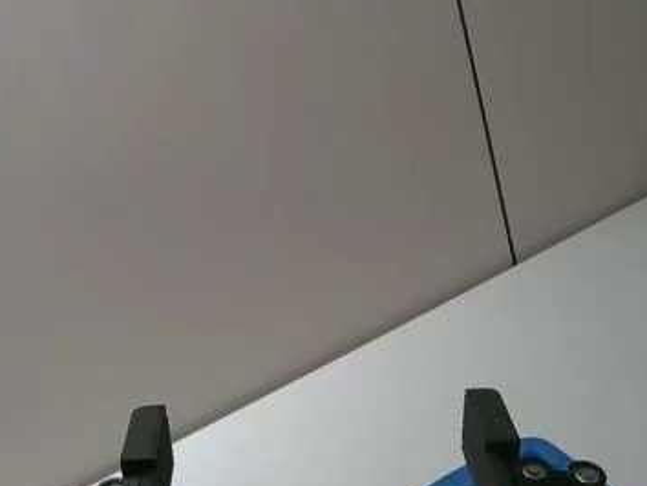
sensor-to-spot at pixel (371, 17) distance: 57.2 cm
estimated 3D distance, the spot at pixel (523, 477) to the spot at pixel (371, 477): 36.2 cm
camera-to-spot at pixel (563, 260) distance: 69.0 cm
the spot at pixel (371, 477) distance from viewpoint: 50.4 cm
